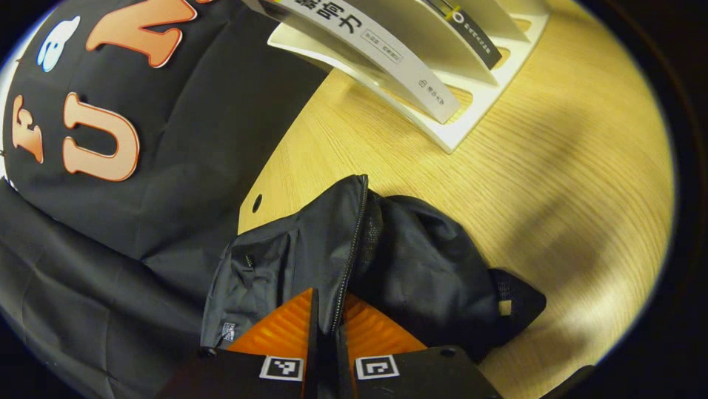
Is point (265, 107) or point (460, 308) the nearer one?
point (460, 308)

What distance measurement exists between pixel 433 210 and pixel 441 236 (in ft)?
0.090

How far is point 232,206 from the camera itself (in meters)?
0.774

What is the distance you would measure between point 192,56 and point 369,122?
0.485 meters

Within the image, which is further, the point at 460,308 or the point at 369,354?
the point at 460,308

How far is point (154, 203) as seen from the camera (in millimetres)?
621

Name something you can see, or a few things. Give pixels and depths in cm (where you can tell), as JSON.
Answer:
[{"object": "white bookshelf", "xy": [482, 15]}, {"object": "wooden table", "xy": [549, 172]}, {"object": "black schoolbag", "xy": [423, 267], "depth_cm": 14.9}]

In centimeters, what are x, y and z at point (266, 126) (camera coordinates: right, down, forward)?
(-24.7, -24.1, 61.9)

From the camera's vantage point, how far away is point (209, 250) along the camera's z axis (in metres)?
0.879

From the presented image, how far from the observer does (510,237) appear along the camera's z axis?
5.65 inches

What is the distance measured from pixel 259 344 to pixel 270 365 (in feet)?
0.065

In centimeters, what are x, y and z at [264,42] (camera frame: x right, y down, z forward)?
(-20.3, -44.9, 43.9)

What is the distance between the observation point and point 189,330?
607 millimetres

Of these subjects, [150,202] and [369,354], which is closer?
[369,354]

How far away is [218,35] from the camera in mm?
366

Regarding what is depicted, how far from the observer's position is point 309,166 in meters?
0.434

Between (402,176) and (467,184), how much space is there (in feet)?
0.256

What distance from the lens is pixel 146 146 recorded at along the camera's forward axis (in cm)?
48.0
